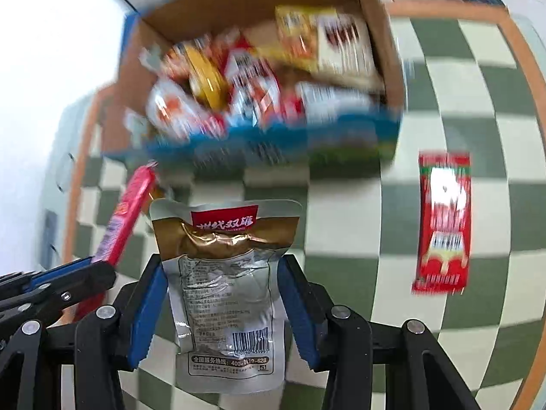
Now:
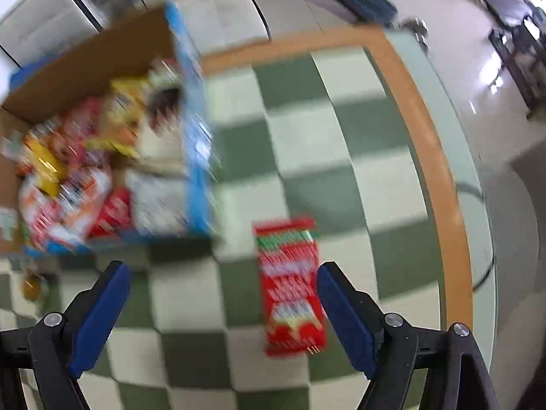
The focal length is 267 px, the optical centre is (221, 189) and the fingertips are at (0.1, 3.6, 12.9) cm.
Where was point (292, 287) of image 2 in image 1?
[450, 218]
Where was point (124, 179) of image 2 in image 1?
[293, 91]
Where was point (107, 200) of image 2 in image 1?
[280, 105]
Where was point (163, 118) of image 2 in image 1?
[342, 37]
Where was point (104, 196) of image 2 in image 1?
[277, 102]
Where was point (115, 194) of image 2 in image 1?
[286, 102]
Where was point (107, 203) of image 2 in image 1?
[281, 108]
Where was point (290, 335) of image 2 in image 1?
[440, 270]
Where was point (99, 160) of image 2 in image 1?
[266, 71]
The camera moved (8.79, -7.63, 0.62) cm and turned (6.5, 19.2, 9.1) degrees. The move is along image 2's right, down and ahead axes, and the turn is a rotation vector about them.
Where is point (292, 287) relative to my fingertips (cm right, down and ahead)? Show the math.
Same point in image 1: (450, 218)
Lens distortion: too large to triangulate
Estimated depth ≈ 26.1 cm
Right of the camera ≈ 7.5 cm
Down from the camera ≈ 10.3 cm
Offset = (right, down, depth) - fingertips = (7.5, 10.3, 26.1) - (0.1, 3.6, 12.9) = (7.4, 6.7, 13.2) cm
Is that point where the fingertips would close? no
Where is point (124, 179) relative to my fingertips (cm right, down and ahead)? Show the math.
Same point in image 1: (293, 91)
Lens distortion: too large to triangulate
Estimated depth ≈ 33.9 cm
Right of the camera ≈ -13.0 cm
Down from the camera ≈ -1.4 cm
Offset = (right, down, depth) - fingertips = (-13.0, -1.4, 33.9) - (0.1, 3.6, 12.9) = (-13.1, -5.0, 21.0) cm
Is that point where the fingertips would close? no
